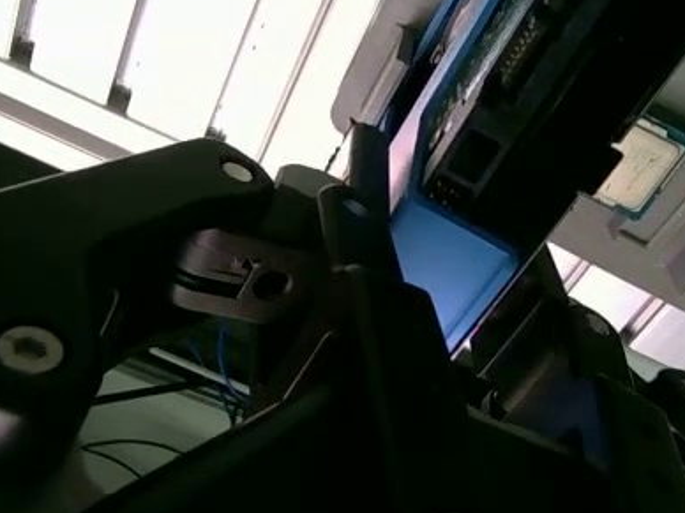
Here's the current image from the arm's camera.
Question: Which of the processor chip @ (638, 163) or the disk @ (516, 23) is the shorter distance from the camera?
A. the processor chip
B. the disk
Answer: B

Question: If I drew a straight line from the processor chip @ (638, 163) to the disk @ (516, 23), how long would it be?
A. 6.3in
B. 10.3in
Answer: A

Question: I'd like the distance from the camera to the surface at (569, 425).
A. 2.0in
B. 3.8in
Answer: B

Question: Say which is nearer to the lens: the surface at (223, 450) or the surface at (230, 30).
A. the surface at (223, 450)
B. the surface at (230, 30)
Answer: A

Question: what is distance of the surface at (375, 282) to the camera
A. 1.2in
B. 1.8in
C. 3.7in
D. 2.5in
Answer: C

